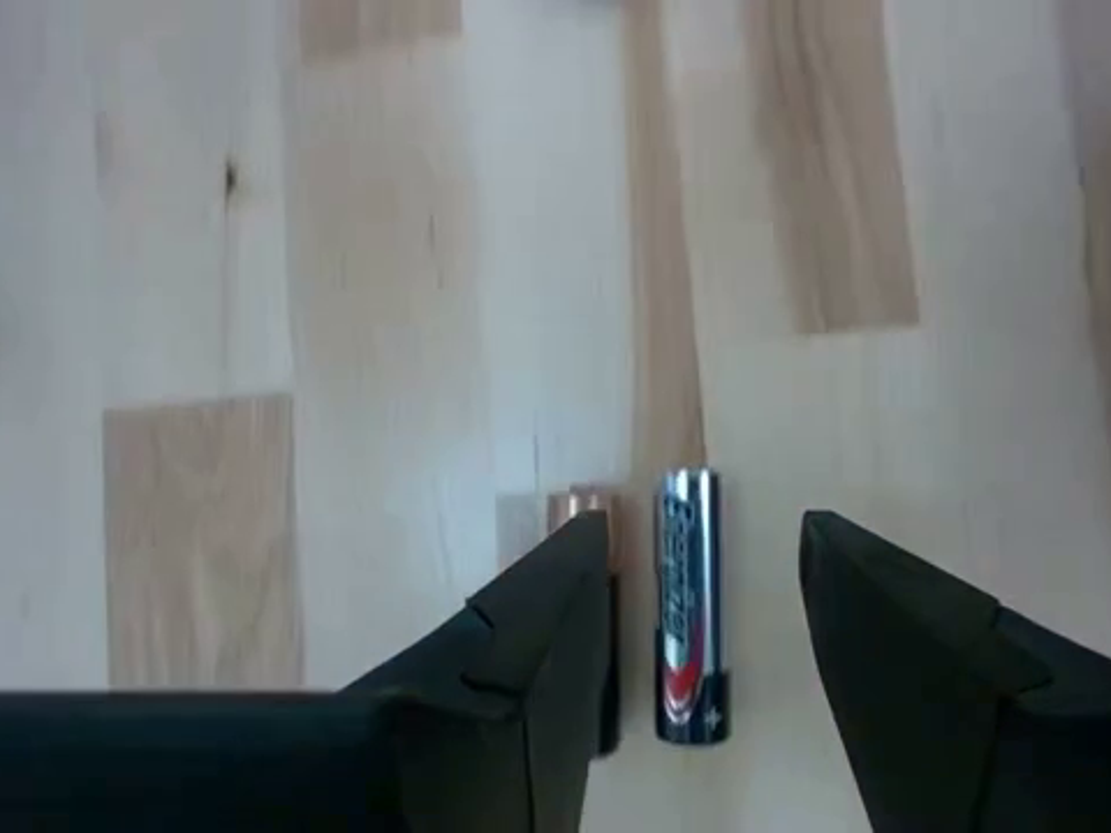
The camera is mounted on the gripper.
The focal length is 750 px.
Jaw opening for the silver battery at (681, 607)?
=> 0.4 inches
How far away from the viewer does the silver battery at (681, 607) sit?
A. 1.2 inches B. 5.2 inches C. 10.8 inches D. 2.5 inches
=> B
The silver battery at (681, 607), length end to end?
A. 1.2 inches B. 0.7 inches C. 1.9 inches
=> C
